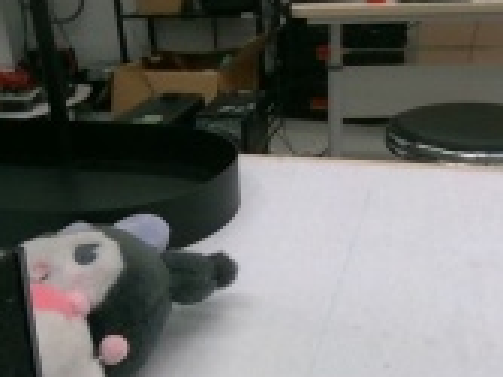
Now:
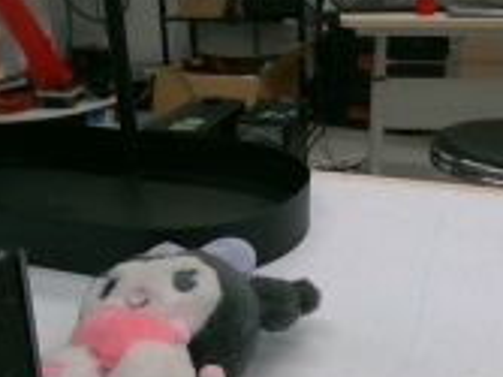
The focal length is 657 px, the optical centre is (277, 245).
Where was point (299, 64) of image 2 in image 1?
[258, 58]
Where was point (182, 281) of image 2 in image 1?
[83, 255]
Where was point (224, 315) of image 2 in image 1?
[126, 286]
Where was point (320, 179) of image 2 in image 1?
[252, 160]
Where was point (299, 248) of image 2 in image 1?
[228, 227]
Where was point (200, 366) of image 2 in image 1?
[101, 336]
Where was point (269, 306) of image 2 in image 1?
[180, 278]
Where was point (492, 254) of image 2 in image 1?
[417, 224]
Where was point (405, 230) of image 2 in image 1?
[334, 206]
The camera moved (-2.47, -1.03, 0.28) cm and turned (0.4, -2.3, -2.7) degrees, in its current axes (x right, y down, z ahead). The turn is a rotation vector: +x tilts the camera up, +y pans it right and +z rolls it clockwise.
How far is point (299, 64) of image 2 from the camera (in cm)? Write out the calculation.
Match in image 1: (258, 58)
Lens distortion: small
Corrected for the turn = (258, 58) rotated by (-0.4, 2.3, 2.7) degrees = (293, 63)
Disparity in x = 293 - 299 = -6 px, too small to triangulate
Depth by eye ≈ 286.0 cm
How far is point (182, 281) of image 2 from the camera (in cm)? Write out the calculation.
Match in image 1: (83, 255)
Lens distortion: small
Corrected for the turn = (83, 255) rotated by (-0.4, 2.3, 2.7) degrees = (111, 251)
Disparity in x = 111 - 182 = -71 px
Pixels from centre = 111 - 277 = -166 px
Depth = (focal length × move right - pixels from centre × move ahead) / disparity = (657 × (-2.47) - (-166) × 0.28) / (-71) = (-1622.79 - (-46.48)) / (-71) = -1576.31 / (-71) = 22.2 cm
